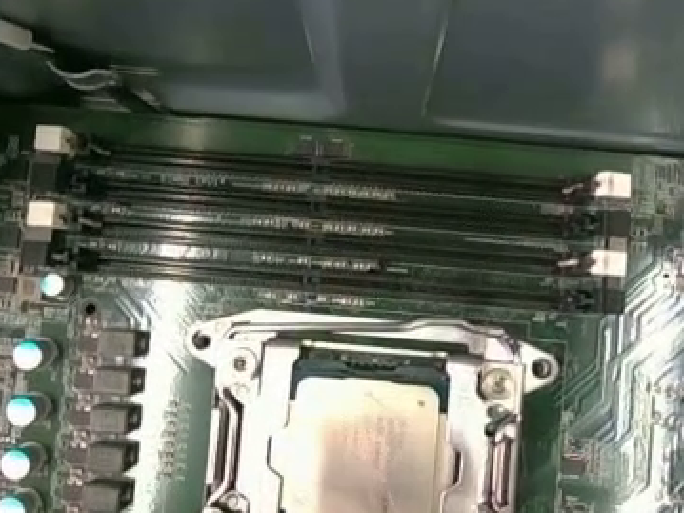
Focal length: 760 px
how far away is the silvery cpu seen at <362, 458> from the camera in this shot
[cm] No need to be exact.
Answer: Approximately 20 cm.
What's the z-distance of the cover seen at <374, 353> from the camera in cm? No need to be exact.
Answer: It's roughly 20 cm from the lens.
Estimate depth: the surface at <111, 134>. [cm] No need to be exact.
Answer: It's roughly 22 cm from the lens.
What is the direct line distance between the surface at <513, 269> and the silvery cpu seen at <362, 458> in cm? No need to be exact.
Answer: My estimate is 7 cm.
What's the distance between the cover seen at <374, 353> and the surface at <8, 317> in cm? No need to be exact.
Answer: I get 10 cm.
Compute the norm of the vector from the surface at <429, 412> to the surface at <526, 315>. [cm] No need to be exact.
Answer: The distance is about 4 cm.
